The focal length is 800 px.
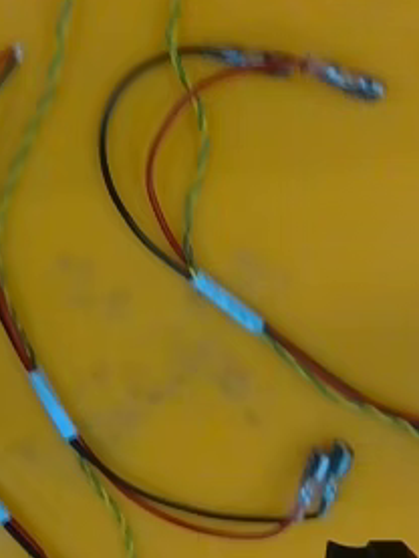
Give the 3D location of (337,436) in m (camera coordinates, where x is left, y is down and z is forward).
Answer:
(-0.037, 0.045, 0.245)

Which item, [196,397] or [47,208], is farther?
[196,397]

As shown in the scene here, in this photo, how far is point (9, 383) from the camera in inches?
9.18

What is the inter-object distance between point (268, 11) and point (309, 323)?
0.087m

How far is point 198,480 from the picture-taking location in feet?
0.817

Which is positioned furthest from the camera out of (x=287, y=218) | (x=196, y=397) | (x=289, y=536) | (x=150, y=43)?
(x=289, y=536)

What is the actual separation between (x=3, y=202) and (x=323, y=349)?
99 millimetres

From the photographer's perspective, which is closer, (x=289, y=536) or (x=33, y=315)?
(x=33, y=315)

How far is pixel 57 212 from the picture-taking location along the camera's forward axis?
21.2 centimetres

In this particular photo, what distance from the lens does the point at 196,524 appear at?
0.840 ft

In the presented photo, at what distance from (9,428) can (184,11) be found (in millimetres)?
132

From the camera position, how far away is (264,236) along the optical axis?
21.8 centimetres

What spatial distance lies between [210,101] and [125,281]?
0.181 ft

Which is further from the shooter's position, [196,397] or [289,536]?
[289,536]

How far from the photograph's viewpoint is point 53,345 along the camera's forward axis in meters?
0.229

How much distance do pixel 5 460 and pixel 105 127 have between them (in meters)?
0.108

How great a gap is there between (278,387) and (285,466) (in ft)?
0.089

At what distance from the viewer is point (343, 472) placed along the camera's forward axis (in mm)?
247

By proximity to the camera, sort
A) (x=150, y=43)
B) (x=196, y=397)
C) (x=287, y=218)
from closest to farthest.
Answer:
1. (x=150, y=43)
2. (x=287, y=218)
3. (x=196, y=397)

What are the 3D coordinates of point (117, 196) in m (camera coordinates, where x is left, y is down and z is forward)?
(0.025, -0.022, 0.211)

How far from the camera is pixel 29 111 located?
0.200 meters

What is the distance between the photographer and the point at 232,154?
0.681 feet

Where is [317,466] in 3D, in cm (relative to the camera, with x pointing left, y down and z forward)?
(-3.1, 5.5, 24.7)
